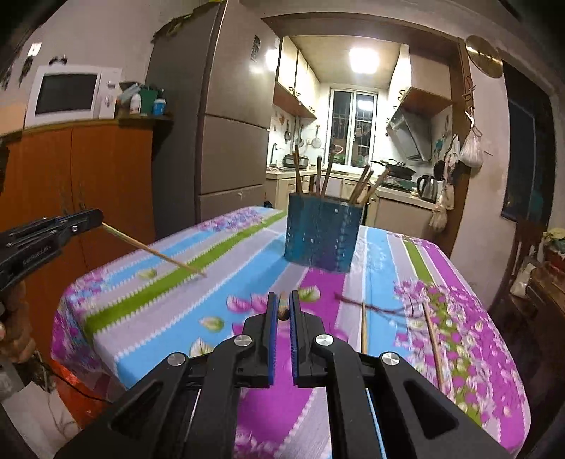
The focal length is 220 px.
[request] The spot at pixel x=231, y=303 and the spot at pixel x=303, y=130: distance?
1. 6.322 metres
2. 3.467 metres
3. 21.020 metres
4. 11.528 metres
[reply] 2.
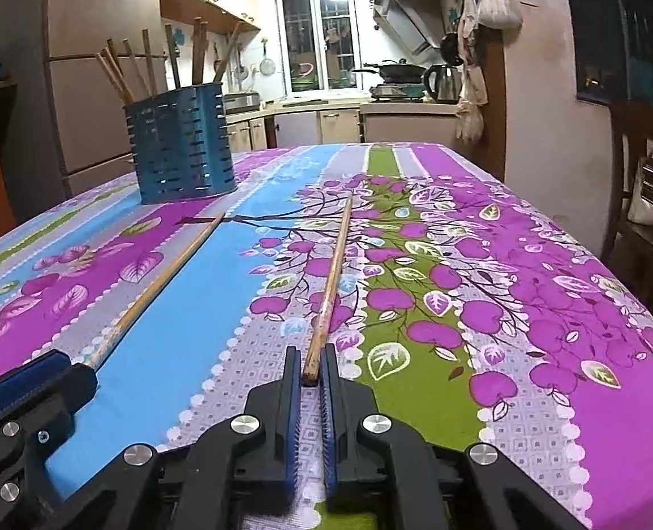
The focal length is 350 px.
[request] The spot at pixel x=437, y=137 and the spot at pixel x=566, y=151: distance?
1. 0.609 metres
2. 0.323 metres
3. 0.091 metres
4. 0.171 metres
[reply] 1.
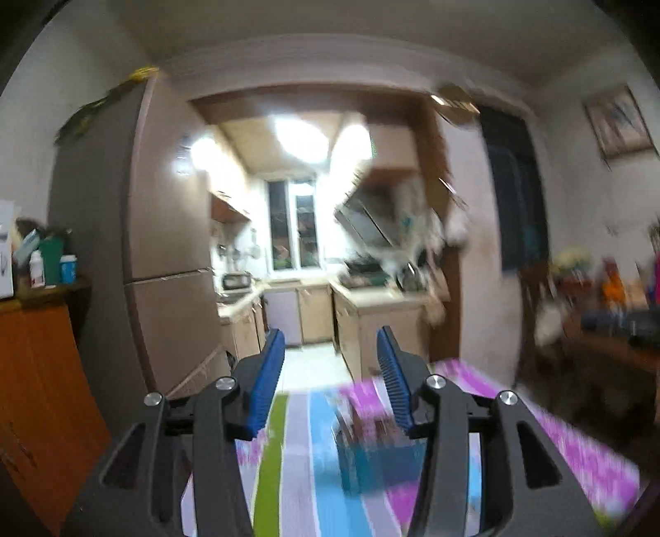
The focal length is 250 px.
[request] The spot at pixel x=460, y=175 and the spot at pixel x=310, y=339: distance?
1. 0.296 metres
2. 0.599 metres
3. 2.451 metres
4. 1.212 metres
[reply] 3.
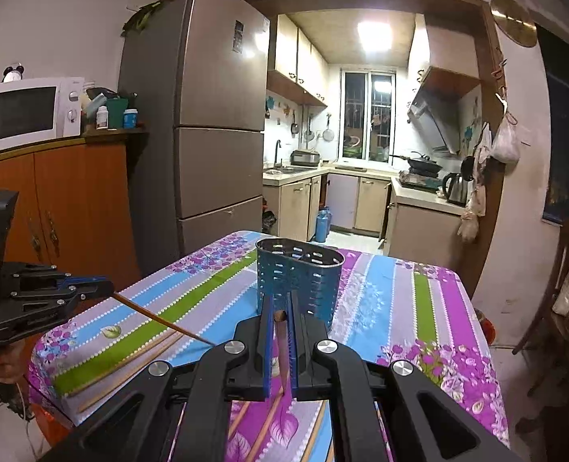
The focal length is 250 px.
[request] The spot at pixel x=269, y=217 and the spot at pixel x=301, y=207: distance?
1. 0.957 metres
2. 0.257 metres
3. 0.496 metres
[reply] 3.
